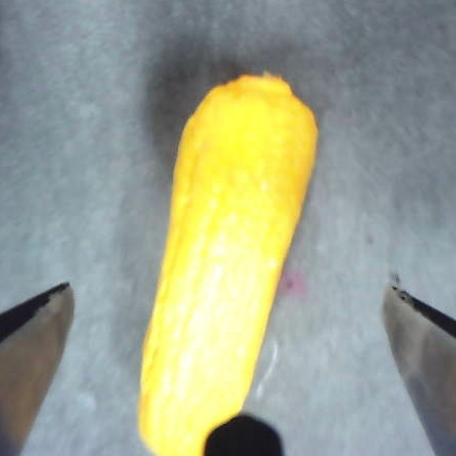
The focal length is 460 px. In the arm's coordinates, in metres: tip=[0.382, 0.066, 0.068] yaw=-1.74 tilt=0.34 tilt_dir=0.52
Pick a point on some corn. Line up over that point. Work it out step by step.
Corn: pixel (239, 218)
Where the gripper would land: (251, 300)
Gap right in the picture ≈ -0.004 m
Gap up in the picture ≈ 0.025 m
Picture right, in the arm's axes = (cos(yaw), sin(yaw)) = (cos(-1.74), sin(-1.74)) = (-0.168, -0.986)
Picture up, in the arm's axes = (-sin(yaw), cos(yaw)) = (0.986, -0.168)
Move = gap right × picture right + gap up × picture up = -0.004 × (-0.168, -0.986) + 0.025 × (0.986, -0.168) = (0.025, 0.000) m
New position = tip + move = (0.382, 0.066) + (0.025, 0.000) = (0.407, 0.066) m
Length of the move = √(0.025² + 0.000²) = 0.025 m
Lined up to begin with (within 0.02 m)? 0.025 ≥ 0.02, so no
